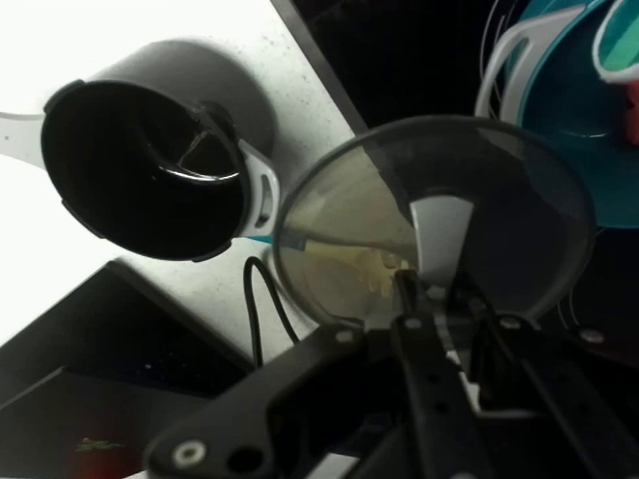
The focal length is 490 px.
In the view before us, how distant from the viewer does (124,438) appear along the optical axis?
50.2 centimetres

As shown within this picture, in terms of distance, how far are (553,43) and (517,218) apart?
0.251 ft

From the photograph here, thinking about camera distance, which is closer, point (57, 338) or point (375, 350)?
point (375, 350)

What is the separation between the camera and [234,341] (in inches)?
18.69

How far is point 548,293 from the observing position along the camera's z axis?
0.173 m

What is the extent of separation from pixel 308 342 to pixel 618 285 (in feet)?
1.060

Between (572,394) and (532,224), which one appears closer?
(572,394)

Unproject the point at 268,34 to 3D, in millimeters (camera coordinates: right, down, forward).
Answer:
(-29, -119, 284)

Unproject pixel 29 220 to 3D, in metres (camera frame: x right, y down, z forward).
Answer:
(-0.239, -0.016, 0.416)

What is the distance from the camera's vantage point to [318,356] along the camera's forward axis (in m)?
0.111

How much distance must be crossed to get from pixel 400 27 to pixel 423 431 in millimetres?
240

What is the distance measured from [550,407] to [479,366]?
4.3 cm

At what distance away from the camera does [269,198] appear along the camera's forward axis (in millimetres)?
269

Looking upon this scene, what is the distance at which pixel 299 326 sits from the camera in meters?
0.445

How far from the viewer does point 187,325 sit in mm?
453

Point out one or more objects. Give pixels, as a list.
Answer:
- round glass lid (518,200)

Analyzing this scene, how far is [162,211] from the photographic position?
0.323 meters

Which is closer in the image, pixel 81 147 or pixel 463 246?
pixel 463 246
